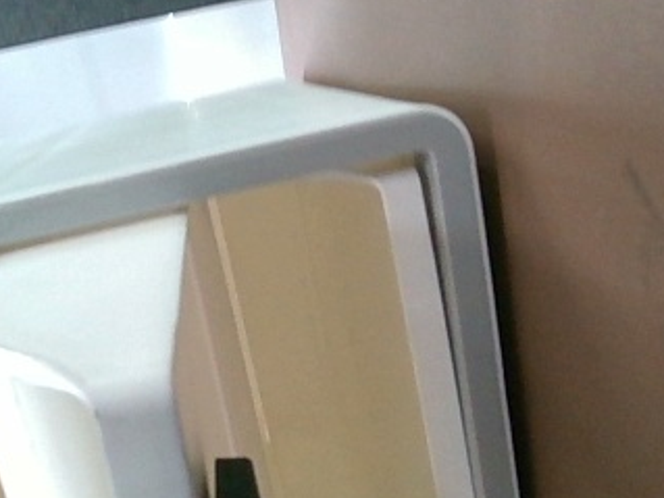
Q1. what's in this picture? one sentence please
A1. a tilted close-up of a pale, boxy object with a rounded grey rim and a tan panel inside it, against a brownish surface.

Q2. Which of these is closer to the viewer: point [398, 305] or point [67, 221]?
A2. point [67, 221]

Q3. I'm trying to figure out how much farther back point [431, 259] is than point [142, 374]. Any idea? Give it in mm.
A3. 125 millimeters

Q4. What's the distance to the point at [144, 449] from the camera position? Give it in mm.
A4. 122 millimeters

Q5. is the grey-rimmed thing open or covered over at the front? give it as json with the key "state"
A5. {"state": "open"}

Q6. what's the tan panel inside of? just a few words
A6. the rounded grey rim

